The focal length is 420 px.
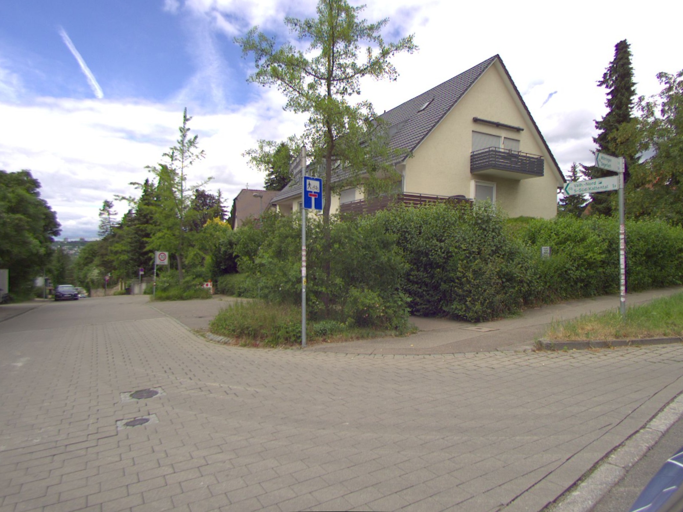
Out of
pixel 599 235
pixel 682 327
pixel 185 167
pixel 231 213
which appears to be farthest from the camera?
pixel 231 213

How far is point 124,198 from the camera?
2892cm

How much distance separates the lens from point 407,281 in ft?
41.4

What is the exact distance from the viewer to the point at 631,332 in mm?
7133

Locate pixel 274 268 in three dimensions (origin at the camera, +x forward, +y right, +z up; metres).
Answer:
(8.92, -1.42, -0.24)

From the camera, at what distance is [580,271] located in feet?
42.3

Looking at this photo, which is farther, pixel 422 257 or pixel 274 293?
pixel 422 257

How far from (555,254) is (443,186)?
1056 cm

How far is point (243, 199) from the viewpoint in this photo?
203 ft

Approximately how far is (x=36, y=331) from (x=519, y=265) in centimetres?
1317

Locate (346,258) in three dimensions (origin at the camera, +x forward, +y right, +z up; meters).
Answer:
(10.11, 0.11, -0.06)

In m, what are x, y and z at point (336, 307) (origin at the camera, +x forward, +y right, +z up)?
(10.74, -0.13, -1.26)

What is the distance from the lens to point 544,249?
12.6 metres

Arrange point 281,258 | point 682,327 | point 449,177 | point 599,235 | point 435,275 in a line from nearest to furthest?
point 682,327, point 281,258, point 435,275, point 599,235, point 449,177

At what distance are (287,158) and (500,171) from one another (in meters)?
16.3

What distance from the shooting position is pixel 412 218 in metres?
13.1

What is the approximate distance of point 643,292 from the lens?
1490cm

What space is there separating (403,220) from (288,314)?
566 centimetres

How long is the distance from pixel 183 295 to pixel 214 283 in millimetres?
7898

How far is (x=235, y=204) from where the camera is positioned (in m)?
60.7

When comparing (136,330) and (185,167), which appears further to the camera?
(185,167)

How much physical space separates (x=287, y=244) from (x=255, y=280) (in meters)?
1.14

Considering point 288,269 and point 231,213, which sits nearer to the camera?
point 288,269
